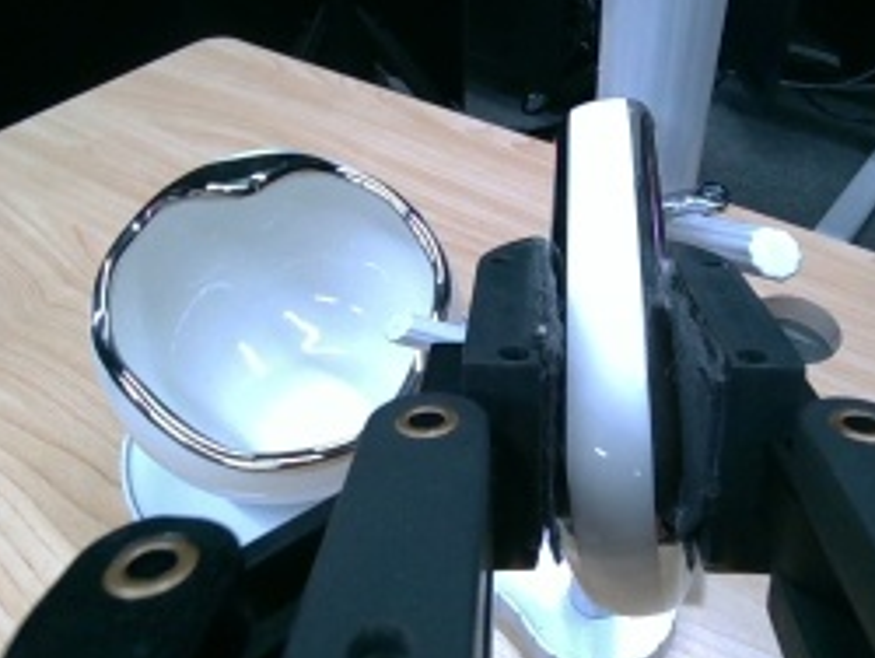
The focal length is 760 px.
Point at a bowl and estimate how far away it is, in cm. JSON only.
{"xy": [267, 264], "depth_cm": 32.3}
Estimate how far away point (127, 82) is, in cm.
60.6
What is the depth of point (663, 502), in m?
0.084
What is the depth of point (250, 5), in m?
1.403
